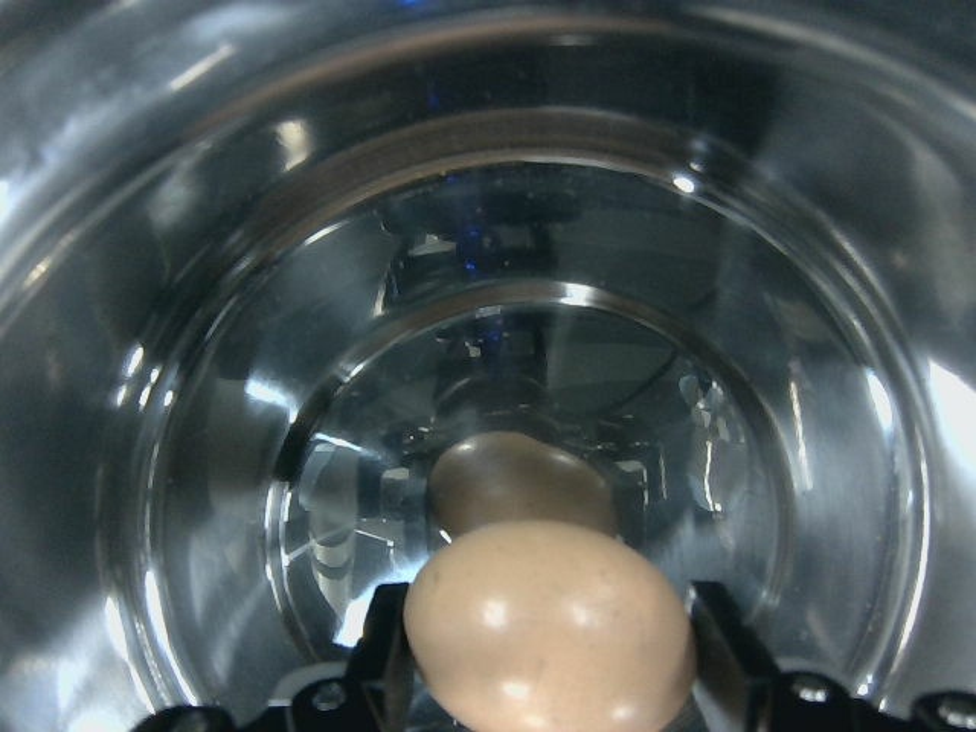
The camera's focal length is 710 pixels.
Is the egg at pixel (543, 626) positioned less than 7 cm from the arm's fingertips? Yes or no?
Yes
